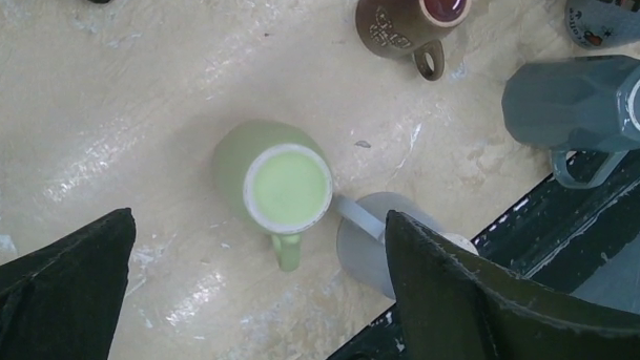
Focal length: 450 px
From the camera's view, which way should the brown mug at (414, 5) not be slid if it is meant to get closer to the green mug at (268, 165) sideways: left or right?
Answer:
right
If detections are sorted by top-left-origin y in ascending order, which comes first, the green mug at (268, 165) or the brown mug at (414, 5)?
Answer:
the brown mug
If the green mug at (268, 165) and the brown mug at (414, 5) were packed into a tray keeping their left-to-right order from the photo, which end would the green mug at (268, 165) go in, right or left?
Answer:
left
